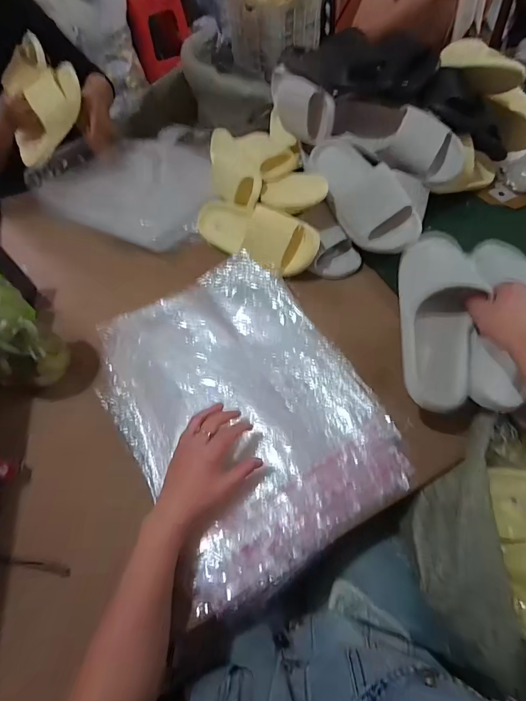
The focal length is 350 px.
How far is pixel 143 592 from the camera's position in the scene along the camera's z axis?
0.379 m

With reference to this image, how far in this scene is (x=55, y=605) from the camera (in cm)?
46.8

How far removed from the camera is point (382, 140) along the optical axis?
63.9cm

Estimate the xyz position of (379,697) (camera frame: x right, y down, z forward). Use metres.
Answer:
(0.078, 0.233, 0.235)

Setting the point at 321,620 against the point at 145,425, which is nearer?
the point at 321,620

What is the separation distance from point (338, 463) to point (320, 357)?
0.165 metres

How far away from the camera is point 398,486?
18.69 inches

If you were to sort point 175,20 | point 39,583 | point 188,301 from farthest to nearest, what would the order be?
1. point 175,20
2. point 188,301
3. point 39,583

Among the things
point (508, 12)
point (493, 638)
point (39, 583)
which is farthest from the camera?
point (508, 12)

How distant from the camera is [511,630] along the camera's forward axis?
383 mm

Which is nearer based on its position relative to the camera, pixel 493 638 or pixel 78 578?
pixel 493 638

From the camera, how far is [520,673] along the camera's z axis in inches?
14.69

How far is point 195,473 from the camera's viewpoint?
16.38 inches

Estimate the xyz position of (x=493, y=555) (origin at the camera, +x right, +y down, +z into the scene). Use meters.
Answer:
(0.269, 0.238, 0.407)

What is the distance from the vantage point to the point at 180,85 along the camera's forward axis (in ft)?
3.808

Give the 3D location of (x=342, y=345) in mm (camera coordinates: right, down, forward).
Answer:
(175, -12, 769)

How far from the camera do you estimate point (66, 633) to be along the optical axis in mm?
470

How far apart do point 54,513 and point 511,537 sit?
597 millimetres

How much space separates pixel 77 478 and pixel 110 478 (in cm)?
4.9

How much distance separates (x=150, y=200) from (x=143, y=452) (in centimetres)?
62.1

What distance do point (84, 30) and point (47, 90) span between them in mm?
1490

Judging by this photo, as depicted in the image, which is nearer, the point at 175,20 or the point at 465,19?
the point at 465,19

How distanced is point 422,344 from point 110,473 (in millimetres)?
511
